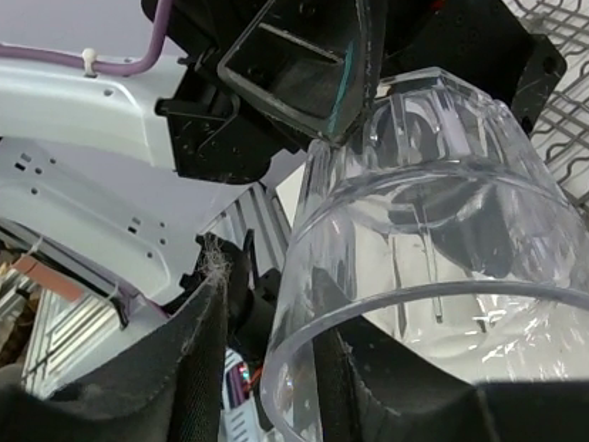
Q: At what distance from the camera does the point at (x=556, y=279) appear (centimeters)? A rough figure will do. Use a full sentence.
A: The camera sees the point at (x=556, y=279) at a depth of 10cm.
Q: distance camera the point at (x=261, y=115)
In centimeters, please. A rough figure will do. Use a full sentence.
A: The estimated depth of the point at (x=261, y=115) from the camera is 31cm.
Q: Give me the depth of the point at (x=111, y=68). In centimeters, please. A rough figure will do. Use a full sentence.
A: The z-distance from the camera to the point at (x=111, y=68) is 34cm.
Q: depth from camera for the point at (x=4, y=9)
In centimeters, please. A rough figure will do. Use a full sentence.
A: The point at (x=4, y=9) sits 64cm from the camera.
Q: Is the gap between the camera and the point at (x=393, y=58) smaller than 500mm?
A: yes
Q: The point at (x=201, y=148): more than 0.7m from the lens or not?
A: no
